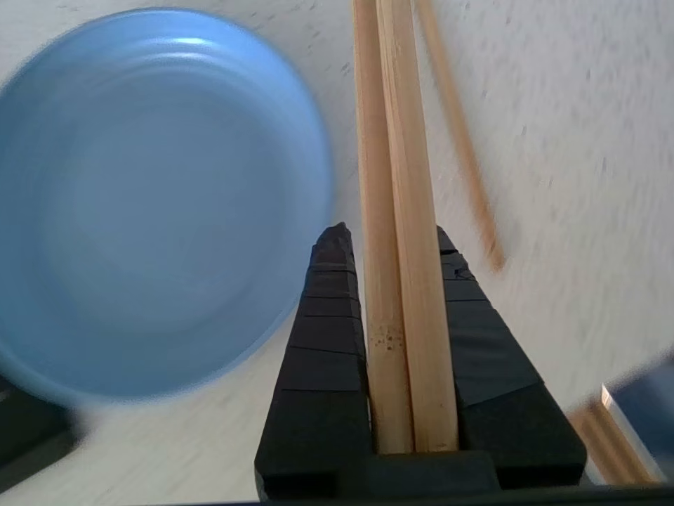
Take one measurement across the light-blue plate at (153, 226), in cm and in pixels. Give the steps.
Real size ≈ 18.8 cm
Edge pixels: (9, 82), (265, 339)
Size in the image = √((265 − 9)² + (339 − 82)²) = 363 px
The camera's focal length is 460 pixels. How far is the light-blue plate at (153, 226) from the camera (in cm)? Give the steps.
Depth = focal length × real size / size in the image = 460 × 18.8 / 363 = 23.8 cm
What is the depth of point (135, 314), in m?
0.23
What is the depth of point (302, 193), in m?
0.23
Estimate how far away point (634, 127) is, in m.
0.23
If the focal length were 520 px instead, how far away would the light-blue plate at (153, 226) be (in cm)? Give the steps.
Depth = focal length × real size / size in the image = 520 × 18.8 / 363 = 26.9 cm
